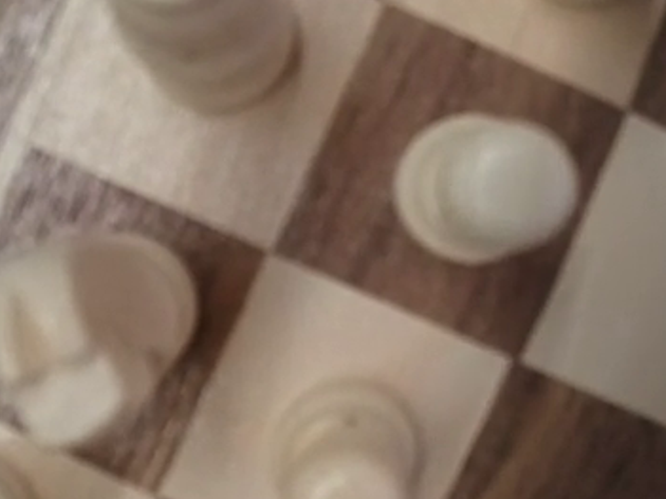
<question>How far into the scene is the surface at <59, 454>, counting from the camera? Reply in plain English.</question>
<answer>The surface at <59, 454> sits about 106 mm away.</answer>
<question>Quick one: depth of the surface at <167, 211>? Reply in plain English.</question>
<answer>Looks like 106 mm.</answer>
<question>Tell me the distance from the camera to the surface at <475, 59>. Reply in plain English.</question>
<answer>106 mm or so.</answer>
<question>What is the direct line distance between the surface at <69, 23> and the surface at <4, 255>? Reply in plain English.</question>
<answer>~27 mm</answer>
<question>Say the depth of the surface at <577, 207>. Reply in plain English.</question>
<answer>Maybe 106 mm.</answer>
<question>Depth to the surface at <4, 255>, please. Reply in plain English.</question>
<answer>Its depth is about 105 mm.</answer>
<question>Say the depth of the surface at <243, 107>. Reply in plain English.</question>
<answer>The camera is 104 mm from the surface at <243, 107>.</answer>
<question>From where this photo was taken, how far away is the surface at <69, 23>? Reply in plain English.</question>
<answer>About 104 mm from the camera.</answer>
